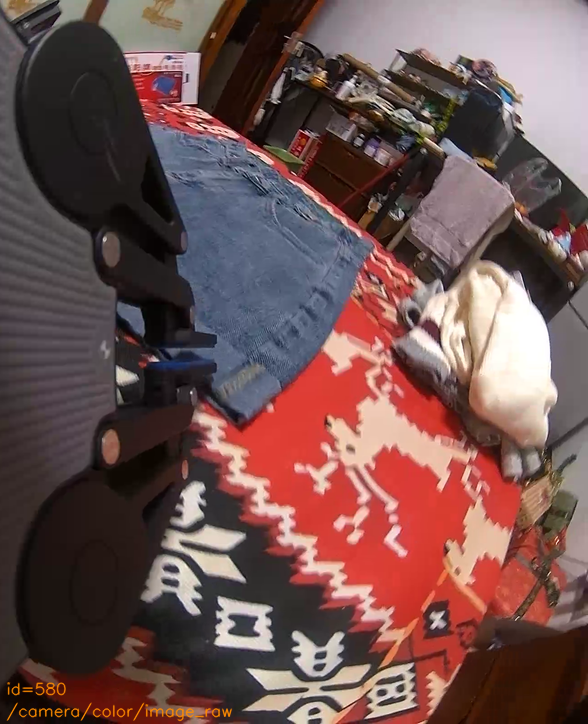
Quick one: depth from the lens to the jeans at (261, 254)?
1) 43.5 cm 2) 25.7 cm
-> 2
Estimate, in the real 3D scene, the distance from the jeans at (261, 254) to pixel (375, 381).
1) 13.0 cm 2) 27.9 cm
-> 1
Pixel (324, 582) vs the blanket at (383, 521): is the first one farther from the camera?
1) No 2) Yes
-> 1
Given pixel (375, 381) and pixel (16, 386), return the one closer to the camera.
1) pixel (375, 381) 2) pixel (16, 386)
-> 2
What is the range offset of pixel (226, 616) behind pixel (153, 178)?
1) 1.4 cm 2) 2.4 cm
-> 2
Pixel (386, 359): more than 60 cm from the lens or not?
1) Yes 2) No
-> 2
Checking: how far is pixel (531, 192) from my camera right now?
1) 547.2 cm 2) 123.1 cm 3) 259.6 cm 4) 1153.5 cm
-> 2
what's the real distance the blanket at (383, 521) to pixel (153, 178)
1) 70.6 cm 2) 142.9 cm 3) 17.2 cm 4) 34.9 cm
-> 3
